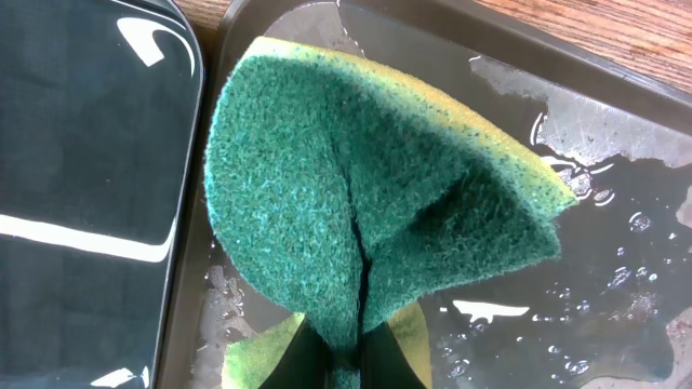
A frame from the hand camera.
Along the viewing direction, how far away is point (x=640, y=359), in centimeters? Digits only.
26.3
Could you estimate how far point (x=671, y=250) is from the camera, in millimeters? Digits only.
223
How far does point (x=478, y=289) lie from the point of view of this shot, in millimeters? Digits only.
214
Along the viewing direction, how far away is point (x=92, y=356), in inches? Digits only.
7.7
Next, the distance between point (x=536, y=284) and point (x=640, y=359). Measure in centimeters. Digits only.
13.1
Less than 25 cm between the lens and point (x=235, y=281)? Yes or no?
yes
